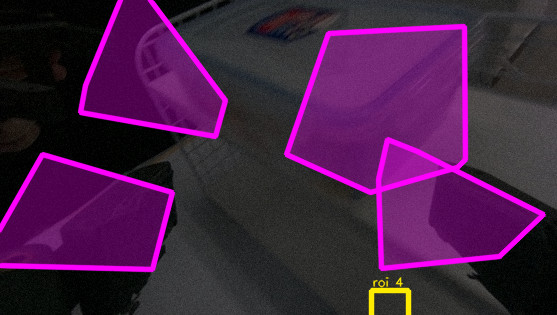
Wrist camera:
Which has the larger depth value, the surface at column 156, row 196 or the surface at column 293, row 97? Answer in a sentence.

Of the two, the surface at column 156, row 196 and the surface at column 293, row 97, the farther is the surface at column 293, row 97.

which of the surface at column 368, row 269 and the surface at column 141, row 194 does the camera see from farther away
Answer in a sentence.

Of the surface at column 368, row 269 and the surface at column 141, row 194, the more distant from the viewpoint is the surface at column 368, row 269.

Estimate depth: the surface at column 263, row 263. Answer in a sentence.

From the lens, the surface at column 263, row 263 is about 14.2 in away.

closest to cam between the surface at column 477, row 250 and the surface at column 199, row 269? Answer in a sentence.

Checking the surface at column 477, row 250 against the surface at column 199, row 269, the one with less depth is the surface at column 477, row 250.

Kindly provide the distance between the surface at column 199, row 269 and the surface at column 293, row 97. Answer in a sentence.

The vector from the surface at column 199, row 269 to the surface at column 293, row 97 has a length of 12.1 in.

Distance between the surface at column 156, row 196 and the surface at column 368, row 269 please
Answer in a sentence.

The surface at column 156, row 196 and the surface at column 368, row 269 are 11.6 in apart.

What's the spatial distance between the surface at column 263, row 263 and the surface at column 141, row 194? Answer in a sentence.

Going straight from the surface at column 263, row 263 to the surface at column 141, row 194 covers 12.4 in.

